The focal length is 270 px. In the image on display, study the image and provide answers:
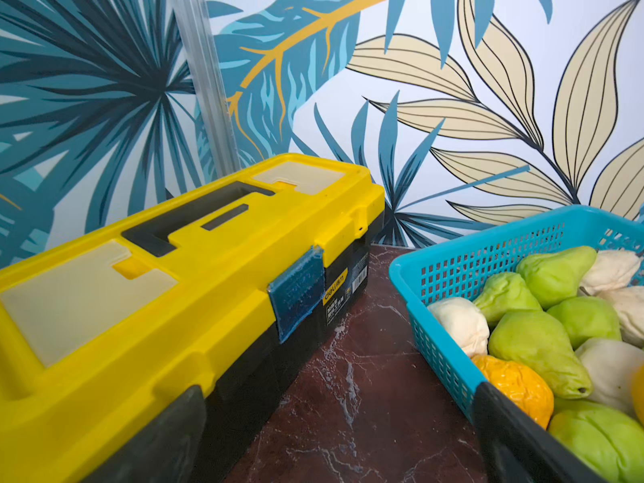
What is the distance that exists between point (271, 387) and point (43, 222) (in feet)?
0.879

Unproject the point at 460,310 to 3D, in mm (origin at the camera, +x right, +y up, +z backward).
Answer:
(151, -70, -284)

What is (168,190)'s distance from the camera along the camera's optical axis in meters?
0.424

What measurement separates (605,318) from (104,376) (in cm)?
42.4

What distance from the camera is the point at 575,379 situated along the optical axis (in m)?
0.220

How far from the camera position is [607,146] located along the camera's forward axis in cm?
37.2

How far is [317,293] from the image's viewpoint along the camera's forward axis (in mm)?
259

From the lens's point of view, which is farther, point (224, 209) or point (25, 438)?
point (224, 209)

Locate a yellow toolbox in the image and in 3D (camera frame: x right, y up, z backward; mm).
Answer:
[140,292], at (-113, -30, -178)

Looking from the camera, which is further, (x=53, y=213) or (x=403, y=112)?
(x=403, y=112)

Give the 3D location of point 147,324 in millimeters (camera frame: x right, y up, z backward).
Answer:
(-94, -42, -153)

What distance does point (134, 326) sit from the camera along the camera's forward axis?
15.3 cm

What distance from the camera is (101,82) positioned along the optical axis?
1.046 ft

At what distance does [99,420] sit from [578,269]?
1.507 ft

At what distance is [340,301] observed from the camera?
345mm

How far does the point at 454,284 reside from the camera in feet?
1.110

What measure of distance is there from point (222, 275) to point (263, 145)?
37.9 centimetres

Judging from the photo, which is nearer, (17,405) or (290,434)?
(17,405)
